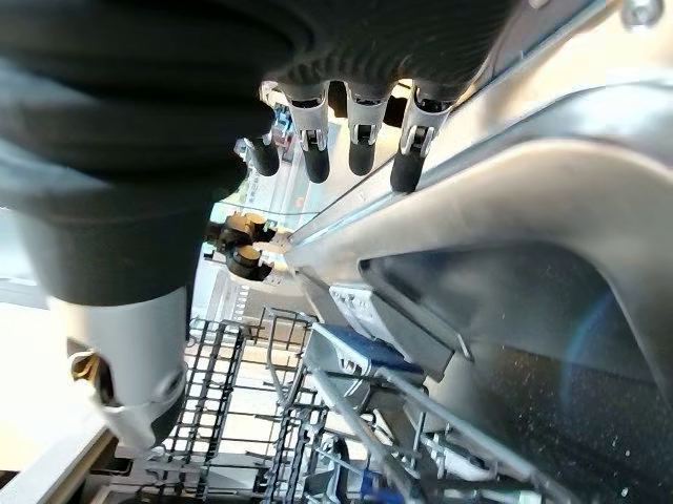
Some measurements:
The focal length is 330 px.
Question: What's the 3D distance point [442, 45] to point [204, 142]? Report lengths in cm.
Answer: about 4.9 cm

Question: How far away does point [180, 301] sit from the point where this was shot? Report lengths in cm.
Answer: about 7.3 cm

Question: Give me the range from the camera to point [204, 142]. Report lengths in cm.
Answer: about 5.4 cm

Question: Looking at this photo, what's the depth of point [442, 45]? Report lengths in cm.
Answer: about 6.5 cm

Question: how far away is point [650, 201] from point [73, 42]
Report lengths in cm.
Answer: about 11.5 cm

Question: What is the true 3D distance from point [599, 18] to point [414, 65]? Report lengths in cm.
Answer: about 6.2 cm

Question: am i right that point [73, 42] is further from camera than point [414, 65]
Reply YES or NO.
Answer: NO

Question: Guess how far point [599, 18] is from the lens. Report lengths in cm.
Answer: about 8.8 cm

